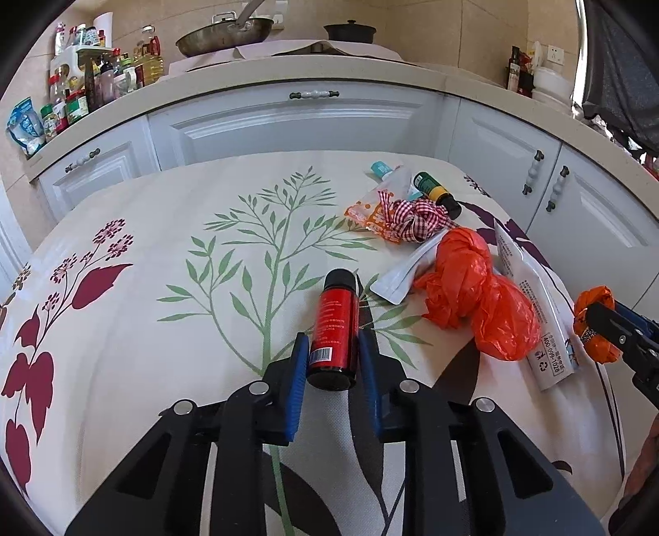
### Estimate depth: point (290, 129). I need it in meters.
0.529 meters

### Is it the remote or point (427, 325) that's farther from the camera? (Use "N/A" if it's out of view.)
N/A

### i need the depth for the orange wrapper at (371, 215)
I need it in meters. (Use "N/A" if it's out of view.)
0.205 meters

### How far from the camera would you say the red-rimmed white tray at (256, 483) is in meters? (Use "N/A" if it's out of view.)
N/A

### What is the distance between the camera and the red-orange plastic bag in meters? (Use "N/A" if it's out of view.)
0.121 meters

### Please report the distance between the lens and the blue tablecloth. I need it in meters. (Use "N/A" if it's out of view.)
N/A

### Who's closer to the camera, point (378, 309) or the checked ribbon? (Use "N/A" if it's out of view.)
Point (378, 309)

